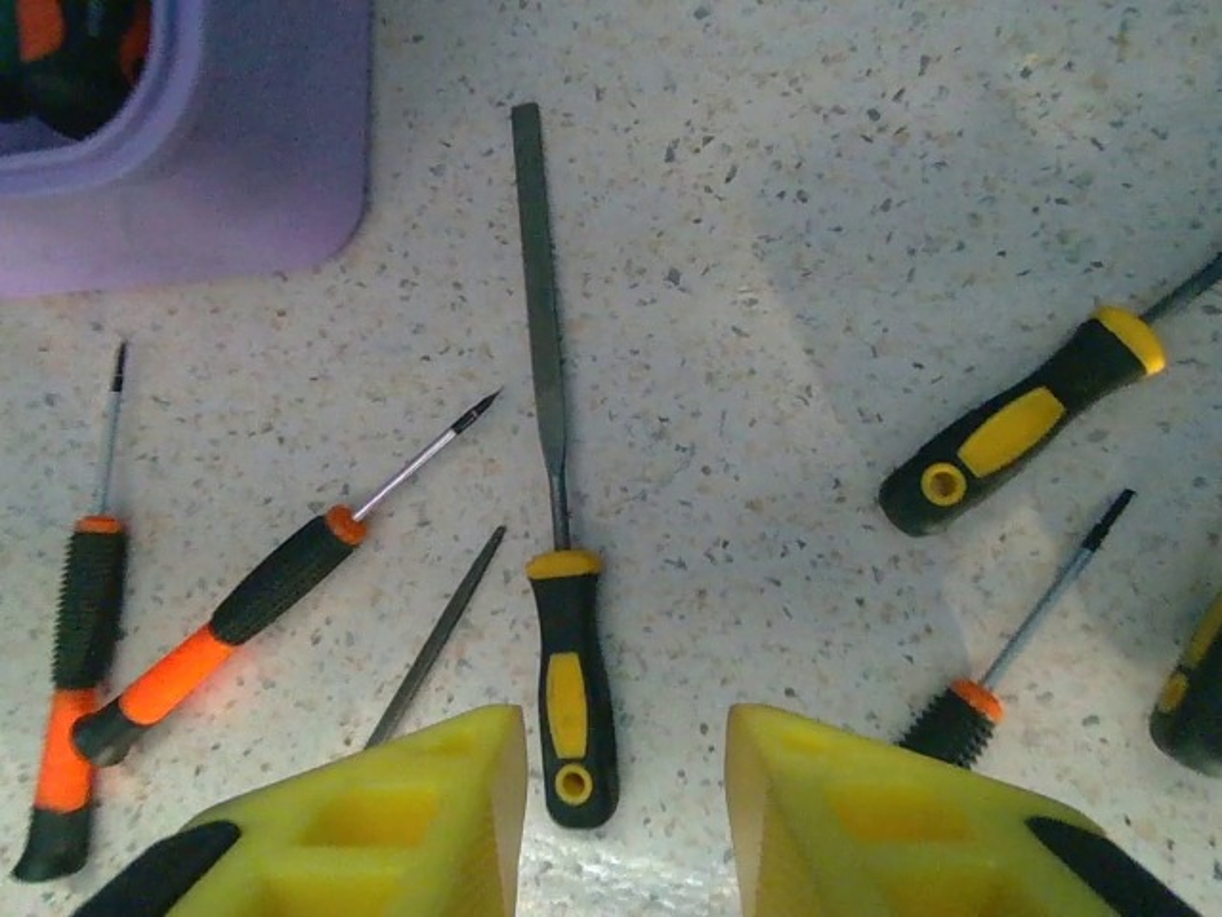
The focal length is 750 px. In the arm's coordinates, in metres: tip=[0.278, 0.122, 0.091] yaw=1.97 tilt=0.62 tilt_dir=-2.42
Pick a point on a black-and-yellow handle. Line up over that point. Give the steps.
Black-and-yellow handle: pixel (571, 688)
Spot straight below the gripper: (701, 661)
Error right in the picture ≈ -0.027 m
Error up in the picture ≈ -0.004 m
Picture right, in the arm's axes = (cos(yaw), sin(yaw)) = (cos(1.97), sin(1.97)) = (-0.389, 0.921)
Picture up, in the arm's axes = (-sin(yaw), cos(yaw)) = (-0.921, -0.389)
Move = error right · picture right + error up · picture up = -0.027 · (-0.389, 0.921) + (-0.004) · (-0.921, -0.389) = (0.014, -0.023) m
New position = tip + move = (0.278, 0.122) + (0.014, -0.023) = (0.292, 0.099) m
Length of the move = √(0.014² + (-0.023)²) = 0.027 m
Already lined up (within 0.02 m)? 0.027 ≥ 0.02, so no
